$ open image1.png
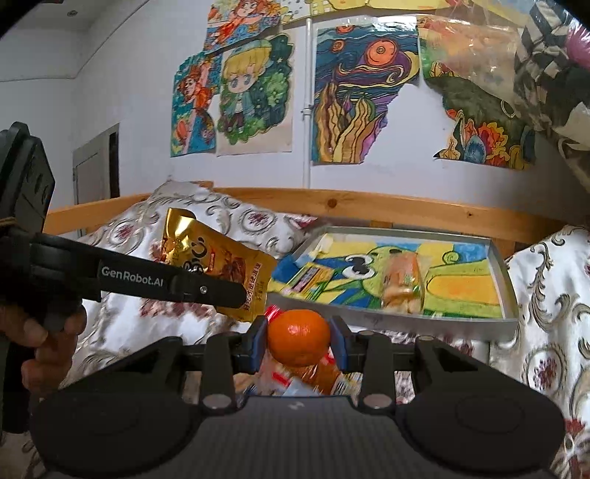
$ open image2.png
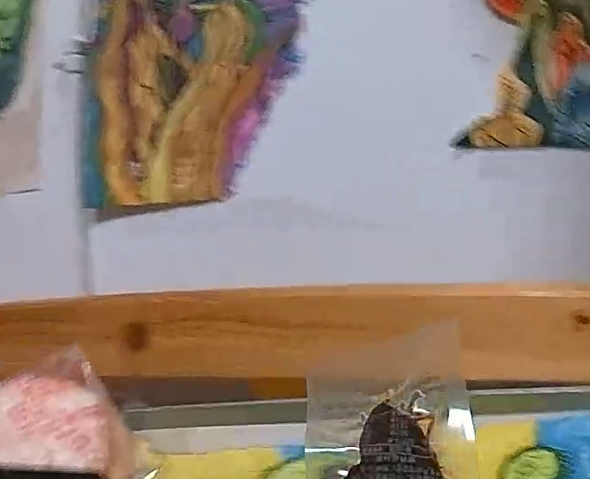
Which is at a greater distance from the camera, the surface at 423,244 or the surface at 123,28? the surface at 123,28
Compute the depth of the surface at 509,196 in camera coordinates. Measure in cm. 42.5cm
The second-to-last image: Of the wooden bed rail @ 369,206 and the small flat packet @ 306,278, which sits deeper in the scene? the wooden bed rail
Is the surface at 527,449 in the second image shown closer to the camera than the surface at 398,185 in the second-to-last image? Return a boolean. true
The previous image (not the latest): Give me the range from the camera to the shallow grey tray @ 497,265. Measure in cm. 35.8cm
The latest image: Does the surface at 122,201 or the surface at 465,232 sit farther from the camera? the surface at 122,201
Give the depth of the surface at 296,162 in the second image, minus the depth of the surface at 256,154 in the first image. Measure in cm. -23.0cm
